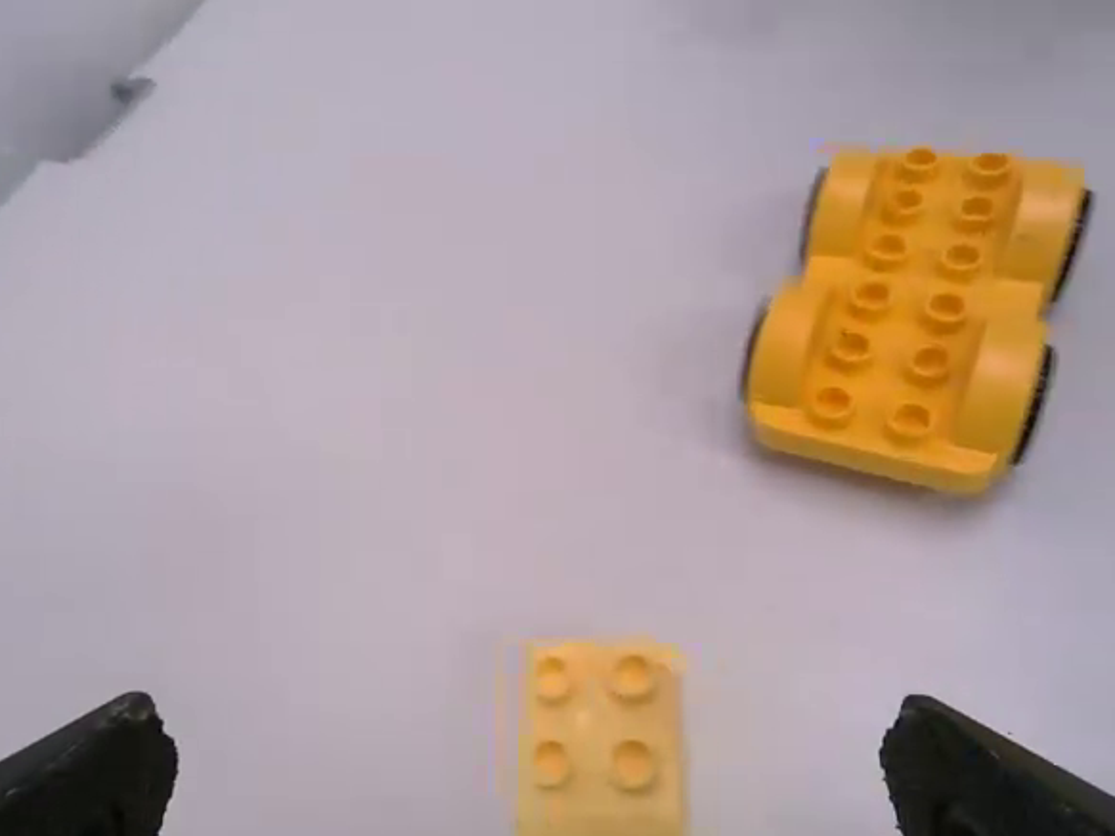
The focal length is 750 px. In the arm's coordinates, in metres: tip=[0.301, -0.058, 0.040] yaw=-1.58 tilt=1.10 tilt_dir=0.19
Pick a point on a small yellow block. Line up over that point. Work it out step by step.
Small yellow block: at (603, 779)
Going straight down, the gripper lands at: (615, 797)
Offset right in the picture ≈ -0.002 m
Offset up in the picture ≈ 0.003 m
Picture right, in the arm's axes = (cos(yaw), sin(yaw)) = (cos(-1.58), sin(-1.58)) = (-0.009, -1.000)
Picture up, in the arm's axes = (-sin(yaw), cos(yaw)) = (1.000, -0.009)
Move = offset right × picture right + offset up × picture up = -0.002 × (-0.009, -1.000) + 0.003 × (1.000, -0.009) = (0.003, 0.002) m
Goal = tip + move = (0.301, -0.058) + (0.003, 0.002) = (0.304, -0.056) m
Distance to move = √(0.003² + 0.002²) = 0.004 m
Lined up before moving (within 0.02 m)? 0.004 < 0.02, so yes
